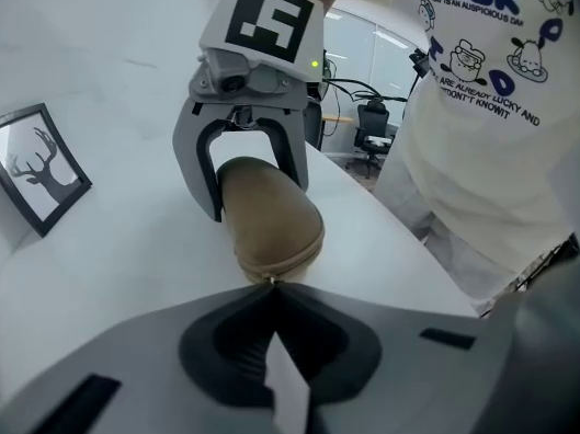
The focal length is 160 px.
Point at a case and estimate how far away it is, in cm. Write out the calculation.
Position in the image: (269, 218)
Endpoints: (229, 228), (310, 200)
Apparent span = √((310 − 229)² + (228 − 200)²) = 86 px
Actual span ≈ 6.3 cm
Distance from the camera = focal length × actual span / apparent span = 160 × 6.3 / 86 = 11.7 cm
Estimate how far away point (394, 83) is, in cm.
223.5
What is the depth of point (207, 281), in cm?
12.7
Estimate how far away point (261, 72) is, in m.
0.11
